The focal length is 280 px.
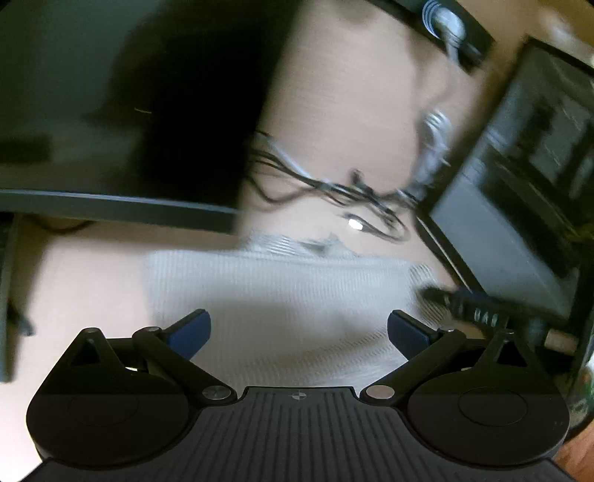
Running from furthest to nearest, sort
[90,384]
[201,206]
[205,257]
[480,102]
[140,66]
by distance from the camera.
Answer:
[480,102] > [205,257] > [201,206] > [140,66] > [90,384]

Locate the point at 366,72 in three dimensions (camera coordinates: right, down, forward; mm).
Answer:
(95, -231, 316)

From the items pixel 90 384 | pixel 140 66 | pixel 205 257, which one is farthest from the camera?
pixel 205 257

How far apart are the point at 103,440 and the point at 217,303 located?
0.164 m

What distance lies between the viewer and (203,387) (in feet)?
0.209

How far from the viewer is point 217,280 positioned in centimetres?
21.0

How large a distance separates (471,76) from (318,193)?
327mm

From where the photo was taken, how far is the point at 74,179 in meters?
0.124

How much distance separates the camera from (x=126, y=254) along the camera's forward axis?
0.207 metres

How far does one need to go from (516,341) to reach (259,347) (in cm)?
16.0

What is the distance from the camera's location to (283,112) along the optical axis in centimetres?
33.7

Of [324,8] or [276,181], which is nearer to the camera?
[324,8]

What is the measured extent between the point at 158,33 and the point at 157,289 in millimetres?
170

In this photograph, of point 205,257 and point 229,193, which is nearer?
point 229,193

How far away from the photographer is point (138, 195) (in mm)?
142

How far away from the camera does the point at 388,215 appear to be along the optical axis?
0.413 metres

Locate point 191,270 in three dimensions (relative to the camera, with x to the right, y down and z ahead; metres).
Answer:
(-0.081, 0.020, 0.207)

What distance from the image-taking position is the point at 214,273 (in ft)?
0.697

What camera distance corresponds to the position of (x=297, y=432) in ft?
0.157

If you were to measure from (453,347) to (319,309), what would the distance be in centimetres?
15.0

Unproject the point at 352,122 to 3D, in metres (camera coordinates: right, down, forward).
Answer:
(0.081, -0.176, 0.369)

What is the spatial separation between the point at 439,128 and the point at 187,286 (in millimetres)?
421

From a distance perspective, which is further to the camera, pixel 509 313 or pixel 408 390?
pixel 509 313
